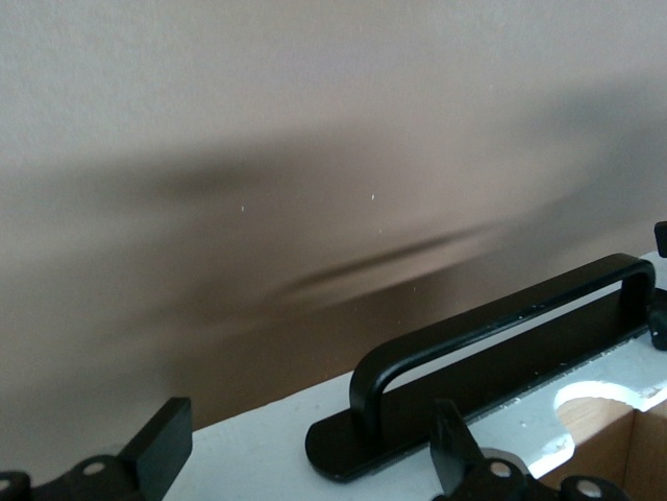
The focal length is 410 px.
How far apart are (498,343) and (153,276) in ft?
0.67

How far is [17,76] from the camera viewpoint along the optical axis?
0.20 m

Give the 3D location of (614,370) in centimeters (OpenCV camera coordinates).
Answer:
(12.1, 5.0, 17.5)

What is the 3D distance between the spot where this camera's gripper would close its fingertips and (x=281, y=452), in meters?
0.02

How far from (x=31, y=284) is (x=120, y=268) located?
0.149ft

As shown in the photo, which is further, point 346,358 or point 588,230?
point 588,230

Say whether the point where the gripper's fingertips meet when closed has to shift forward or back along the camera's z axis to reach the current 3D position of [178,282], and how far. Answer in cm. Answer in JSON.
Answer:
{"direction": "forward", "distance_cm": 9.7}

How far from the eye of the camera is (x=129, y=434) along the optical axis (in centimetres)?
28.0

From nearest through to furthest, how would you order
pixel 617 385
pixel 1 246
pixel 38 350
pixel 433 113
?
1. pixel 617 385
2. pixel 1 246
3. pixel 38 350
4. pixel 433 113

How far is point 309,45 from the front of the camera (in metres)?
0.25

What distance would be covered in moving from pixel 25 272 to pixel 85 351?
0.195 feet

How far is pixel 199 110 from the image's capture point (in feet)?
0.77

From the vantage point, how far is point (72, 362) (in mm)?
248

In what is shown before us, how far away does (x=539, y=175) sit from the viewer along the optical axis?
0.37 m

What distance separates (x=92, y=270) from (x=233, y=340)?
0.10 m

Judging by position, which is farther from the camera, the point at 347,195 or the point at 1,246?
the point at 347,195

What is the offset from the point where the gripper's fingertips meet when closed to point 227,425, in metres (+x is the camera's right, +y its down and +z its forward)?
(-0.034, 0.008, 0.001)

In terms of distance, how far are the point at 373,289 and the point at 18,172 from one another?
0.794 ft

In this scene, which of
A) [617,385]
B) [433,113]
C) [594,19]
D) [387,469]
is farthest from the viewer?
[594,19]

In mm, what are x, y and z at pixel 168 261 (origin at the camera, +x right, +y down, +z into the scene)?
(-106, 4, 254)

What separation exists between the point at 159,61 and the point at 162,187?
0.226 feet

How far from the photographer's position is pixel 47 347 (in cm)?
23.9

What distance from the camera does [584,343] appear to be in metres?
0.18

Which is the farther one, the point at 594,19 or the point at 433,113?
the point at 594,19

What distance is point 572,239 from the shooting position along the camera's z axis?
1.386 ft

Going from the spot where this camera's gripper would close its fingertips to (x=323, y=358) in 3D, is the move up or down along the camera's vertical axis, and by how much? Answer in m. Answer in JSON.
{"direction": "down", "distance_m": 0.023}

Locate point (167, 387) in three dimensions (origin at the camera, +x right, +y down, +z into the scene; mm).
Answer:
(-118, 93, 280)
